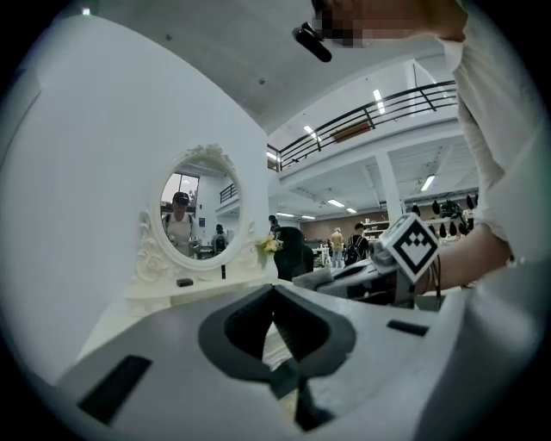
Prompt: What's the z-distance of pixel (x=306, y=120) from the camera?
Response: about 365.1 centimeters

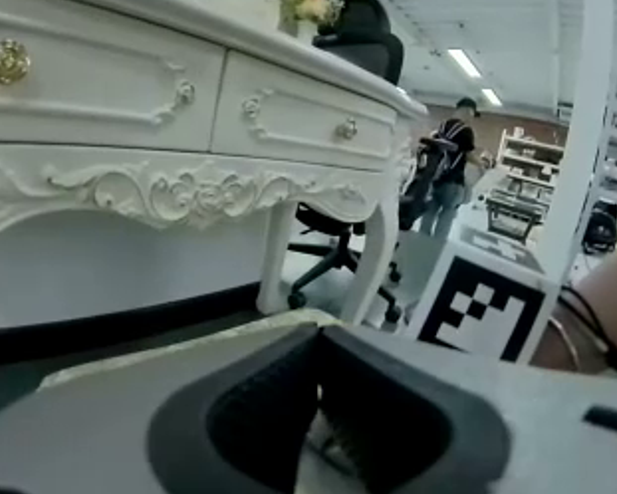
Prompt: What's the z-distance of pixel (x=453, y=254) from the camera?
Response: about 14.4 centimeters

